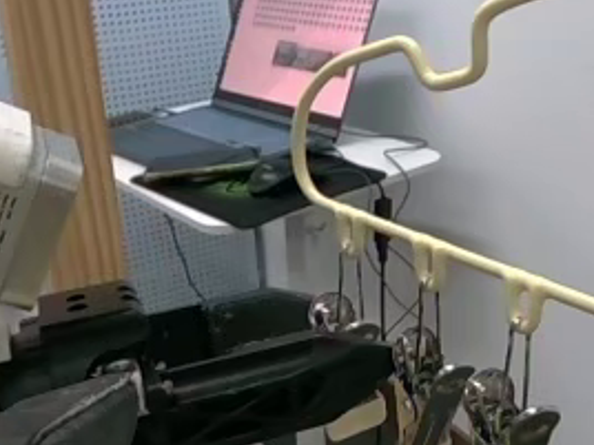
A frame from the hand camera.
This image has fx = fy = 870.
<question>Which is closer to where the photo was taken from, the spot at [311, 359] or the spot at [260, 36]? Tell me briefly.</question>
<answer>The nearer one is the spot at [311, 359].</answer>
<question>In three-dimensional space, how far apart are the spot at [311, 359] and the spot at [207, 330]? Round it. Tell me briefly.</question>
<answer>It's about 3 centimetres.</answer>
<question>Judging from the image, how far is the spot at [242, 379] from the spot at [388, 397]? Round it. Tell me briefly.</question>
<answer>6 centimetres or so.</answer>
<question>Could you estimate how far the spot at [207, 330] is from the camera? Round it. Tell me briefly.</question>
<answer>Its depth is about 25 centimetres.</answer>
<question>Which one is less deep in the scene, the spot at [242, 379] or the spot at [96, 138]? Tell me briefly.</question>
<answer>I'd say the spot at [242, 379].</answer>
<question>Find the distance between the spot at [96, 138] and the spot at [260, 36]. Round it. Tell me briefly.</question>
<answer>Around 106 centimetres, point to point.</answer>
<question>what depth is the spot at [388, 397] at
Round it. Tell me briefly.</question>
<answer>27 centimetres or so.</answer>
